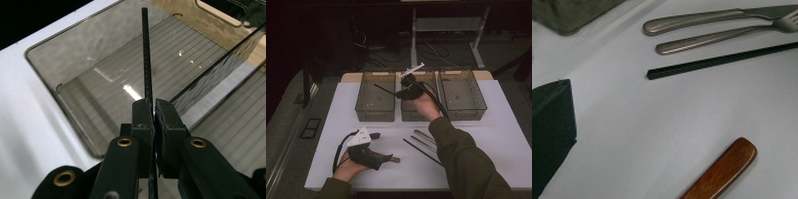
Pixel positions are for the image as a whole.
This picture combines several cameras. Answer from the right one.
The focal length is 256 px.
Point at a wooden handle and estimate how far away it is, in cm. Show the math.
Position in the image: (717, 174)
Edge pixels: (704, 173), (723, 192)
Apparent size = √((723 − 704)² + (192 − 173)²) = 27 px
Real size ≈ 1.4 cm
Depth = focal length × real size / apparent size = 256 × 1.4 / 27 = 13.3 cm
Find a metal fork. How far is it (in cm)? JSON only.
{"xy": [737, 33], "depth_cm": 24.9}
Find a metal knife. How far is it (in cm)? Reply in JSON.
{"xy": [709, 19], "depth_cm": 26.0}
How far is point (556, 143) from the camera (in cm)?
7.5
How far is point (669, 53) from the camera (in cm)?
22.2
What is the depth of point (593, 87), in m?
0.188
